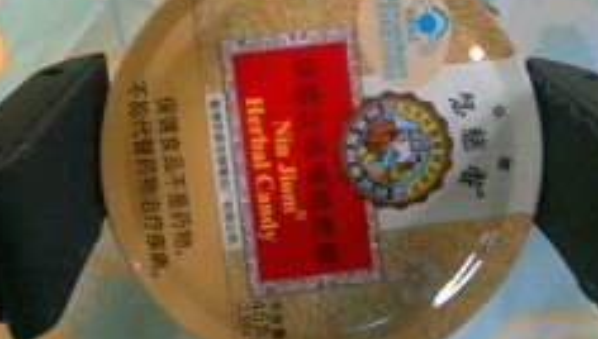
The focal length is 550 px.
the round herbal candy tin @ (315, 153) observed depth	81 millimetres
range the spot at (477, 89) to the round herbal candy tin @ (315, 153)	26 millimetres
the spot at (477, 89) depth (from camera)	81 millimetres
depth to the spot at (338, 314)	82 millimetres
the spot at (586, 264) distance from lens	80 millimetres
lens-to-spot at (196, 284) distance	81 millimetres
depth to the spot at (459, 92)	81 millimetres
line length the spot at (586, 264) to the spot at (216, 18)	63 millimetres
